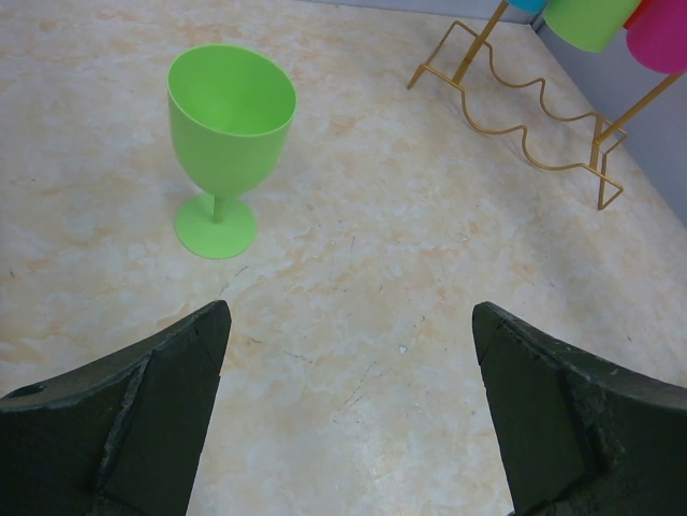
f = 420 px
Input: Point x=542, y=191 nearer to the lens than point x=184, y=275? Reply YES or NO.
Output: NO
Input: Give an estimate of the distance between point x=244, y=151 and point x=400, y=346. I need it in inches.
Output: 9.4
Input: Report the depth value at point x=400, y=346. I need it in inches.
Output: 16.0
